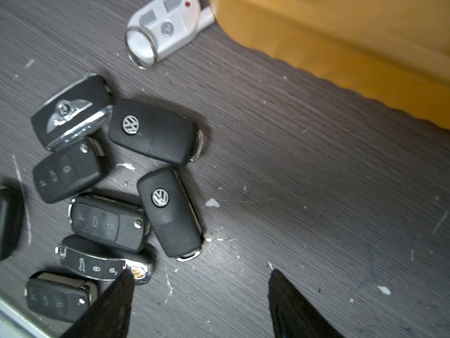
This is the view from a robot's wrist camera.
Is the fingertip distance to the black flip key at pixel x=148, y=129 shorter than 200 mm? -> Yes.
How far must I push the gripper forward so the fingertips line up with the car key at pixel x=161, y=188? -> Estimated 49 mm.
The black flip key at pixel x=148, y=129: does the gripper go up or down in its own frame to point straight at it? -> It's up.
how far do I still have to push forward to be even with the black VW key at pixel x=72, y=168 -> Roughly 65 mm.
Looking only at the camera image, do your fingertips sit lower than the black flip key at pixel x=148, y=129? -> Yes.
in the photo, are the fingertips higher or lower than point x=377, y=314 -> In the photo, the fingertips appear higher than point x=377, y=314.
